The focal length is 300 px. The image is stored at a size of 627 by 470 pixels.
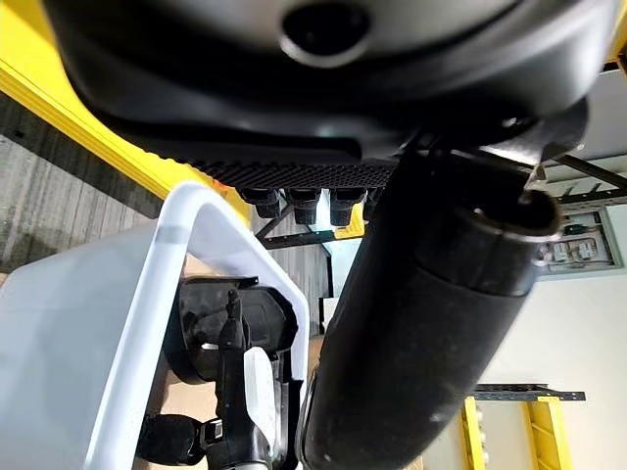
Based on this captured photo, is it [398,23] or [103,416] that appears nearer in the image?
[398,23]

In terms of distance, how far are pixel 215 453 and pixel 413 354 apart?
30.3cm

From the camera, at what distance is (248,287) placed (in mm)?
480

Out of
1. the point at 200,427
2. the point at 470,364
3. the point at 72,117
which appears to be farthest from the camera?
the point at 72,117

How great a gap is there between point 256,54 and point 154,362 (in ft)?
0.89

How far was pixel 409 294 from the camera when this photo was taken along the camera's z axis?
65 mm

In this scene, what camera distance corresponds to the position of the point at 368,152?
5.8 centimetres

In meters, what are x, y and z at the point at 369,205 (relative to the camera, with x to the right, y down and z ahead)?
(0.021, -0.020, 0.144)

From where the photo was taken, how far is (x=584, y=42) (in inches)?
1.64

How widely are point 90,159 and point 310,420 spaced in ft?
2.89

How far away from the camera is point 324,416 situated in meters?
0.09

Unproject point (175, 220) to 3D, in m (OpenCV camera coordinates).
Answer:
(-0.155, -0.026, 0.304)

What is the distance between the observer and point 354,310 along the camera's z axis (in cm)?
7.6

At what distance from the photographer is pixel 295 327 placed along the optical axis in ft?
1.90

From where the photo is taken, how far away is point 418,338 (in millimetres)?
68

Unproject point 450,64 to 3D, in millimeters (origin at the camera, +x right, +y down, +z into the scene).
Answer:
(18, -27, 45)

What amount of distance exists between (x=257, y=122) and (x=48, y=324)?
1.236 ft

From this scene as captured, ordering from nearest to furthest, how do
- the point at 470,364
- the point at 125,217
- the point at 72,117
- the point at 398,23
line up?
the point at 398,23 < the point at 470,364 < the point at 72,117 < the point at 125,217

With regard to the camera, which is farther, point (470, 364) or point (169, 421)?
point (169, 421)

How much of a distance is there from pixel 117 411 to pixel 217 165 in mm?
246

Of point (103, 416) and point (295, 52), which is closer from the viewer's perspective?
point (295, 52)

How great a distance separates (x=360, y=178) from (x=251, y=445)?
11.82 inches

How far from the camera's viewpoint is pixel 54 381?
0.858 feet
